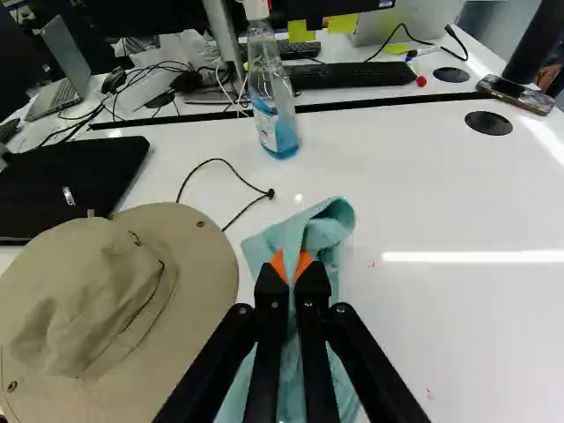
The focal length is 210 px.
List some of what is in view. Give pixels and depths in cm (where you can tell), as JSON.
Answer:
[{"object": "thin black cable", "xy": [221, 160]}, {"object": "soft green cloth towel", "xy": [326, 231]}, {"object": "round black disc", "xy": [489, 123], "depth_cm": 43.4}]

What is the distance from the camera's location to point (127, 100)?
0.57 meters

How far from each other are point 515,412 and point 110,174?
0.66 metres

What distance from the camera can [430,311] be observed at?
24.8 centimetres

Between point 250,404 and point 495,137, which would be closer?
point 250,404

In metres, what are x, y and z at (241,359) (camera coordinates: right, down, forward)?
(-0.028, 0.080, 0.119)

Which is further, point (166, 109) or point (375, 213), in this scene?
point (166, 109)

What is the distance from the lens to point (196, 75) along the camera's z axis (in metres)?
0.60

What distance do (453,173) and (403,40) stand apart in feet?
2.08

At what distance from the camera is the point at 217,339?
0.348 feet

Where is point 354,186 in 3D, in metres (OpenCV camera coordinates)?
(0.114, -0.058, 0.373)

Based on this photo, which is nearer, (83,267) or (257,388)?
(257,388)

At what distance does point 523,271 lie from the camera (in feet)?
0.86

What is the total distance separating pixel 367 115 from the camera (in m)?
0.49

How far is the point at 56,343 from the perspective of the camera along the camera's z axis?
0.611 ft

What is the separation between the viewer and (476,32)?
5.787ft

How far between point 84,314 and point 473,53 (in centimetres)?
106.1

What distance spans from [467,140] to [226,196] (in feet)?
1.59
